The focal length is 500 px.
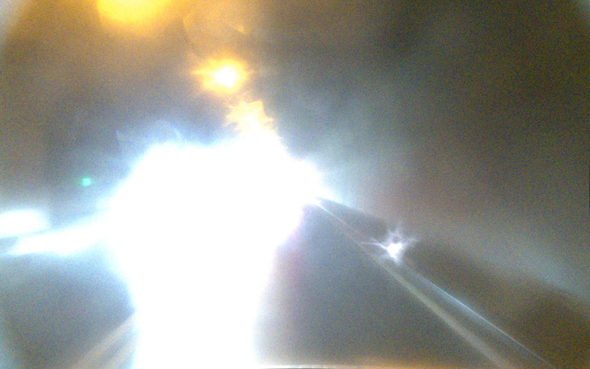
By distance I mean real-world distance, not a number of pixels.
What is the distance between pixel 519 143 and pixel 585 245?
2293mm

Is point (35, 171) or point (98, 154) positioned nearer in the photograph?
point (35, 171)

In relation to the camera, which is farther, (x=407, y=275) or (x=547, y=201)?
(x=407, y=275)

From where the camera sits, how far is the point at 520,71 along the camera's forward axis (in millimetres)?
7602

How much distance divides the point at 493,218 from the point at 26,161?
11.5 metres

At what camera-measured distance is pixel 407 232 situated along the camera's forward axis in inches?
514

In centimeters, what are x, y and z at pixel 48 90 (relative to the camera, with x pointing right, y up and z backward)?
(-691, 238, -1365)

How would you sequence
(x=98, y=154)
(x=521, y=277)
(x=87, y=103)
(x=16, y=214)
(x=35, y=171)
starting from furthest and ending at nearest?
(x=98, y=154) > (x=87, y=103) > (x=35, y=171) > (x=16, y=214) > (x=521, y=277)

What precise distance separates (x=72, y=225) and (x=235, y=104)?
10.4 meters

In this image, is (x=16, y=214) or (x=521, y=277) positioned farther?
(x=16, y=214)

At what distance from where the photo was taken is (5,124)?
12.1 meters

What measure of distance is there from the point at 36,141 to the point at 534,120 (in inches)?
484

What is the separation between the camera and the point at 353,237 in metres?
13.8

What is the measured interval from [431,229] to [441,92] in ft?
9.97

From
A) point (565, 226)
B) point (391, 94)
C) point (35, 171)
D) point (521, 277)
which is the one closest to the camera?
point (565, 226)

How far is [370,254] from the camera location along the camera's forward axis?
34.8 feet

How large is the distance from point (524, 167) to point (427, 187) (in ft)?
16.5

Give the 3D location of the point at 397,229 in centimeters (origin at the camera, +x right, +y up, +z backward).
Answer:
(281, -132, -1428)

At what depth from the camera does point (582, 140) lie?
6116mm

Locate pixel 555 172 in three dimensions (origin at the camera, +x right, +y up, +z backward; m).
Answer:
(3.47, 0.11, -6.73)

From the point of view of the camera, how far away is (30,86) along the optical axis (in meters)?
12.6

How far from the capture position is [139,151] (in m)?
34.9

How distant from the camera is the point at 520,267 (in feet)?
23.8
